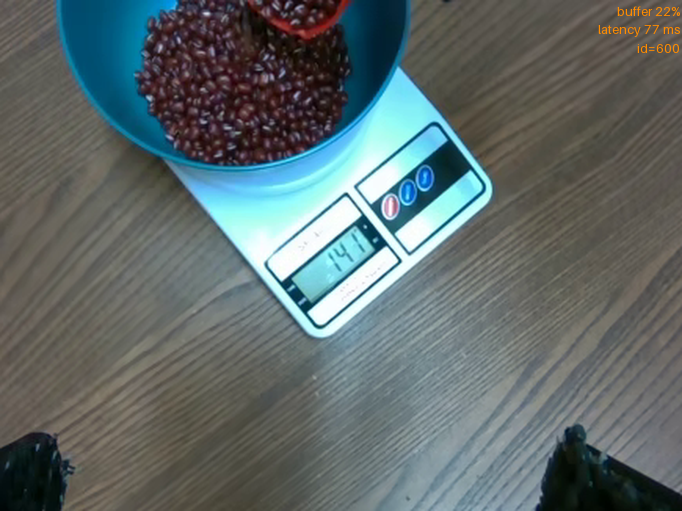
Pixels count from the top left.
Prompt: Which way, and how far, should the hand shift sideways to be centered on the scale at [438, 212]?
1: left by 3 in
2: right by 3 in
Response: 2

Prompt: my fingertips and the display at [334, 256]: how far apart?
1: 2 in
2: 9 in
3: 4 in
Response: 2

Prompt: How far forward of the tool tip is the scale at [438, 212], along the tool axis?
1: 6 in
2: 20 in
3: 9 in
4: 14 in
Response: 3

